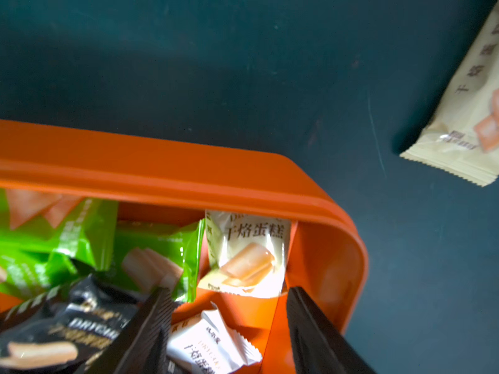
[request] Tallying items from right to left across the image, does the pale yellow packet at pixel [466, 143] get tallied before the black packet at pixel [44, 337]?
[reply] yes
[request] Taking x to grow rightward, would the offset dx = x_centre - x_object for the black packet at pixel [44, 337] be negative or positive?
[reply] positive
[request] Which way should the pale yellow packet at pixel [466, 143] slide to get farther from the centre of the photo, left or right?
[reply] right
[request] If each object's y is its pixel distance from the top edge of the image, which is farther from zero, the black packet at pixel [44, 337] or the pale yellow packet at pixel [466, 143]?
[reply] the black packet
